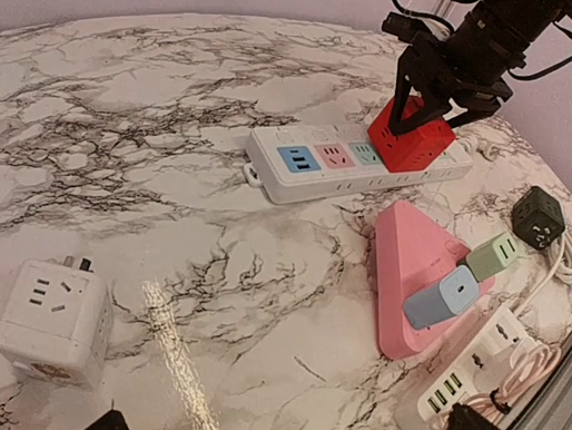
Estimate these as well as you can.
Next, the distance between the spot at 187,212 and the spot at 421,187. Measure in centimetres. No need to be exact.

Straight line: 28 cm.

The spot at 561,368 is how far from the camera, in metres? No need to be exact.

Depth: 0.32 m.

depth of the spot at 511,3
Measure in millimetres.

The spot at 511,3 sits about 223 mm away.

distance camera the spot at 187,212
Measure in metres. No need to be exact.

That's 0.31 m.

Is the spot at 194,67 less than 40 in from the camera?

yes

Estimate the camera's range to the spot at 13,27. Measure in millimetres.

434 mm.

